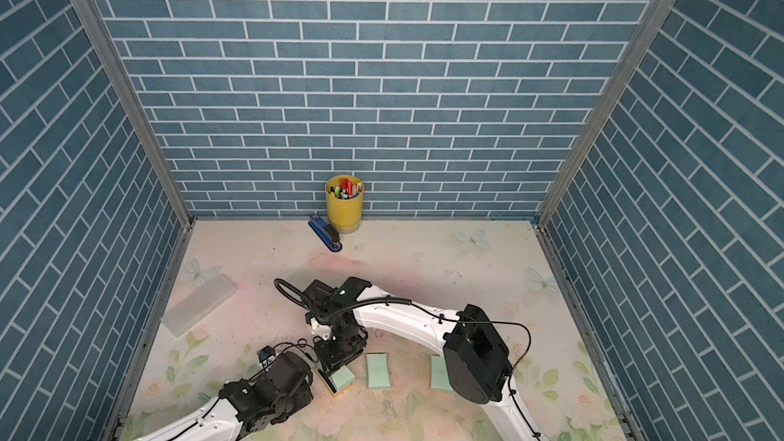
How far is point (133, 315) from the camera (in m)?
0.97
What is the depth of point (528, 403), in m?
0.86
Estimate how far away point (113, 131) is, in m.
0.90
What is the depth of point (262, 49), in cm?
86.0
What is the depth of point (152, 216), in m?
1.07
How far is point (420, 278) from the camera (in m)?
1.09
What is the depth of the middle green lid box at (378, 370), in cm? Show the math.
Actual span ≈ 8.6 cm
Edge pixels: (378, 351), (378, 388)
Span in the image = 388 - 351 = 37 px
Focal length ≈ 370 px
Depth = focal length * actual span / span in the image = 370 * 8.6 / 37 = 86.0 cm
